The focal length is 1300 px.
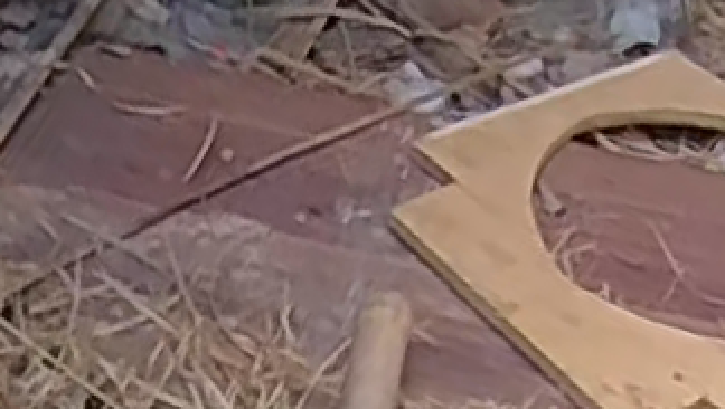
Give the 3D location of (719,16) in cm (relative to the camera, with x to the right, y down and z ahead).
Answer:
(41.0, -21.6, 146.0)

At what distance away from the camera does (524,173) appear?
3.780ft

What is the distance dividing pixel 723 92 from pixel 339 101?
0.384 m

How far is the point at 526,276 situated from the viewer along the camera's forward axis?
1042 millimetres

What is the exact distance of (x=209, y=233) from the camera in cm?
109.4

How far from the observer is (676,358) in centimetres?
98.5

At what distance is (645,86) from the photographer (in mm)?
1294

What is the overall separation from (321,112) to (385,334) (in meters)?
0.397

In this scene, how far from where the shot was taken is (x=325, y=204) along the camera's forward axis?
44.82 inches

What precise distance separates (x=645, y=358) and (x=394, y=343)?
8.33 inches

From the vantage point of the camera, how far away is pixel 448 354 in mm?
1001

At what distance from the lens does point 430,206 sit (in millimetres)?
1103

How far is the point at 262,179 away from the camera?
3.766 feet

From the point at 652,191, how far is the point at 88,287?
0.499 metres

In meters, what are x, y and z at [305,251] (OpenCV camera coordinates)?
(-0.046, 0.038, 1.086)

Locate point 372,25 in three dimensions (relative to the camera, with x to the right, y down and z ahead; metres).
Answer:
(0.012, -0.193, 1.405)
